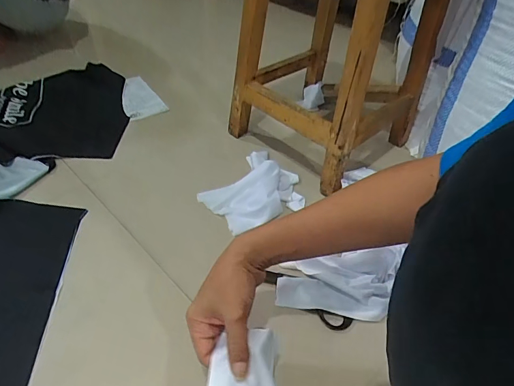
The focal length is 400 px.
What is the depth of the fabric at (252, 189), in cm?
78.0
